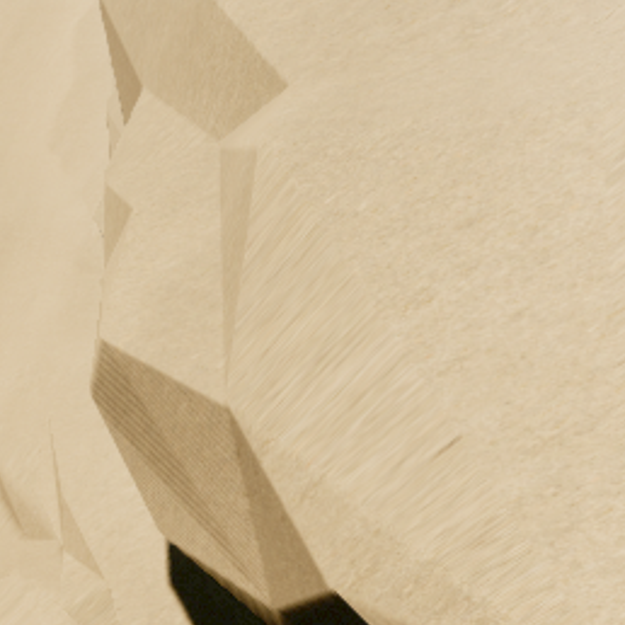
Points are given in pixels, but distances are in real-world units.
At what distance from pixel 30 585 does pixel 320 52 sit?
13.4 ft

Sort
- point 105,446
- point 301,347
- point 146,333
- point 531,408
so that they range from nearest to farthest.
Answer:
point 531,408 < point 301,347 < point 146,333 < point 105,446

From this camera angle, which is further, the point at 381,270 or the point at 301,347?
the point at 301,347

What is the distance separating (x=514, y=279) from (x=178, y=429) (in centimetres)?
128

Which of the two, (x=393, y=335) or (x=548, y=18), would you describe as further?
(x=548, y=18)

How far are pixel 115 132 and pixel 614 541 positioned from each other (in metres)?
4.66

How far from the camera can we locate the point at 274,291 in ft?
6.92

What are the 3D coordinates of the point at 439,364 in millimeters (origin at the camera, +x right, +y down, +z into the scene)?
(271, 113, 1609)

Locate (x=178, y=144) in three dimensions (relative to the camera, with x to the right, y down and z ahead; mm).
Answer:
(-480, -615, 3323)

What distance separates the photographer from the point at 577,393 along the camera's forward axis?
140cm

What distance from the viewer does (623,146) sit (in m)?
1.60

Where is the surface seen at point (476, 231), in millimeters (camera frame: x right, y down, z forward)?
(369, -171, 1727)

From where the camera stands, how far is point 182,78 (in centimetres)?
342

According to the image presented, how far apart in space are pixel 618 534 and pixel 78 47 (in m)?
12.9

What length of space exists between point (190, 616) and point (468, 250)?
248 centimetres

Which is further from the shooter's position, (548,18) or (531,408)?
(548,18)

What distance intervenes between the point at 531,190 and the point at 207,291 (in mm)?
1179

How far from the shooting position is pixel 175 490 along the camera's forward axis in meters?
2.67

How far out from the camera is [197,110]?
129 inches

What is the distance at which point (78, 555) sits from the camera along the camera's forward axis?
4.44 metres

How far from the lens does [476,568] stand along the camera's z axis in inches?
54.7

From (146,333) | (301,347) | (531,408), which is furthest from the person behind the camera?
(146,333)

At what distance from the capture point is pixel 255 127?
2.55 metres
